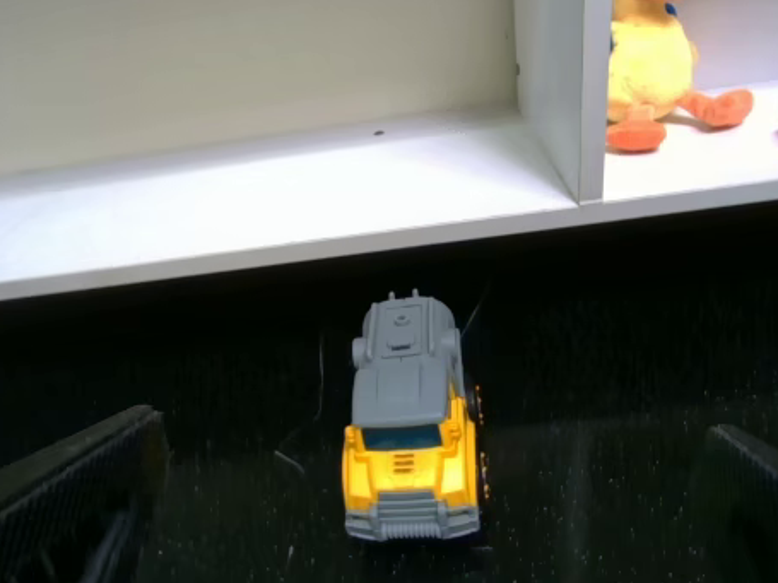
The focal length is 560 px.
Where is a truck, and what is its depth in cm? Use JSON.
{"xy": [411, 459], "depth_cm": 22.3}
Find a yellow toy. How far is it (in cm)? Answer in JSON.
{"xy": [655, 55], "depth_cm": 32.9}
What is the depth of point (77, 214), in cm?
38.5
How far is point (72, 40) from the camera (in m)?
0.428
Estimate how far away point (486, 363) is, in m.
0.337
